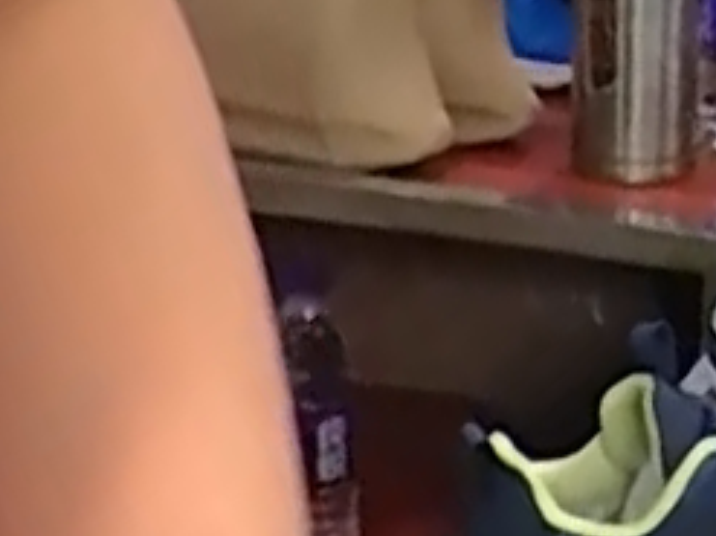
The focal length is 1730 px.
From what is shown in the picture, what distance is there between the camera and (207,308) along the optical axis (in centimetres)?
29.8

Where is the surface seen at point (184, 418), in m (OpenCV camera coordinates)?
(-0.028, 0.024, 0.281)

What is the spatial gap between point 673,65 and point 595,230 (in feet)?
0.410

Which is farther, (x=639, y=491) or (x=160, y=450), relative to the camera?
(x=639, y=491)

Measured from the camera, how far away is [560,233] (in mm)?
1134

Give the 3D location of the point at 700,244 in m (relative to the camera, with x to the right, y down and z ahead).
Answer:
(0.203, -0.014, 1.020)

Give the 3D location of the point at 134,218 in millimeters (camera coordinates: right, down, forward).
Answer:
(-38, -9, 303)

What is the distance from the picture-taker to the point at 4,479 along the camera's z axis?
27.6 cm

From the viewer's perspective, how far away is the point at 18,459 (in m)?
0.277

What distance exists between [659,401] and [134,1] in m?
0.325

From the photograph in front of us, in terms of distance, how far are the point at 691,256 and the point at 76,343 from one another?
2.564 feet

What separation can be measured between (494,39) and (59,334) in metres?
0.900

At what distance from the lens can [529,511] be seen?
0.583 metres

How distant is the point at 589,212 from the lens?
1.115 metres

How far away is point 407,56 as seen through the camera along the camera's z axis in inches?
43.35

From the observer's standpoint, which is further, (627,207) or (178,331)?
(627,207)

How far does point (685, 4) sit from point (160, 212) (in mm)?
832

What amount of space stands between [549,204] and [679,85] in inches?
4.98

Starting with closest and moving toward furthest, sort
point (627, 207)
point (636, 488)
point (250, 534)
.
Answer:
point (250, 534), point (636, 488), point (627, 207)

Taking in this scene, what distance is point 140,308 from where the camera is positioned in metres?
0.291

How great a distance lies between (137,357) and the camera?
285 millimetres

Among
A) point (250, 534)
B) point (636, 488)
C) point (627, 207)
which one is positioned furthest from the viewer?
point (627, 207)

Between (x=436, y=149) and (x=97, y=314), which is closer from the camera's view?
(x=97, y=314)
